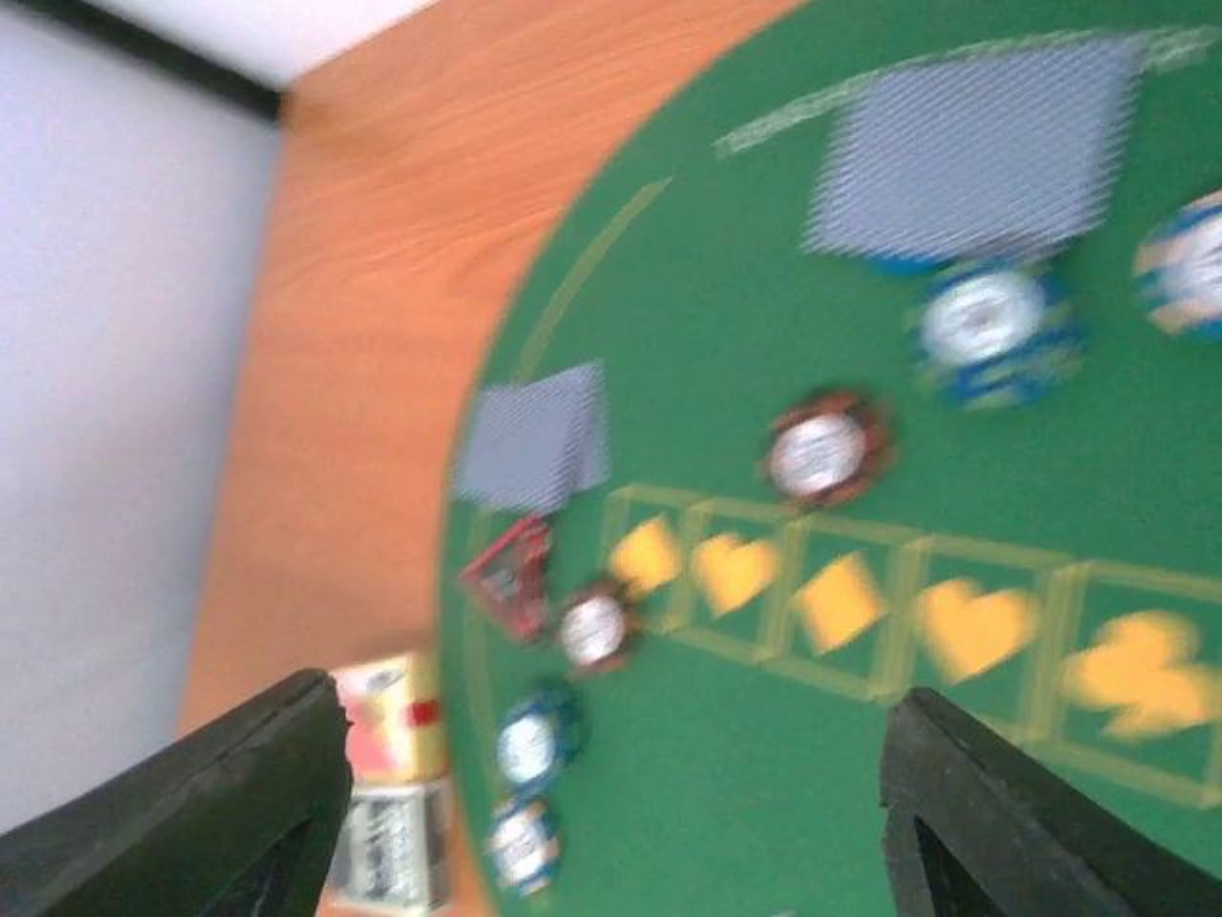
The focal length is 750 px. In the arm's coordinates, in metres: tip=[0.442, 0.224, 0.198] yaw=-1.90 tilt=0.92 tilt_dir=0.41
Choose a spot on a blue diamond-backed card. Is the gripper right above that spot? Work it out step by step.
Blue diamond-backed card: at (986, 153)
Going straight down, the gripper lands at: (1022, 649)
Gap right in the image ≈ 0.004 m
Gap up in the image ≈ 0.166 m
Image right, in the arm's axes = (cos(yaw), sin(yaw)) = (cos(-1.90), sin(-1.90)) = (-0.323, -0.946)
Image up, in the arm's axes = (-sin(yaw), cos(yaw)) = (0.946, -0.323)
Move = gap right × image right + gap up × image up = 0.004 × (-0.323, -0.946) + 0.166 × (0.946, -0.323) = (0.156, -0.057) m
New position = tip + move = (0.442, 0.224) + (0.156, -0.057) = (0.598, 0.167) m
Distance to move = √(0.156² + (-0.057)²) = 0.166 m
Lined up (within 0.02 m)? 0.166 ≥ 0.02, so no
